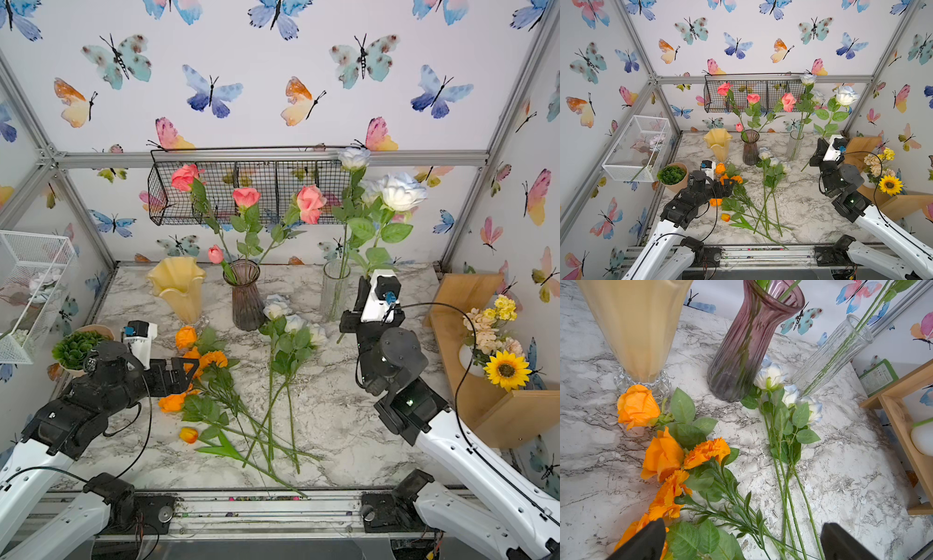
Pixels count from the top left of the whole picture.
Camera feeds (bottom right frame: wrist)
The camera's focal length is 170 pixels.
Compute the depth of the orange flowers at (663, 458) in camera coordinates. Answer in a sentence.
It's about 24.4 centimetres away.
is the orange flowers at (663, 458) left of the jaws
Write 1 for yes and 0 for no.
1
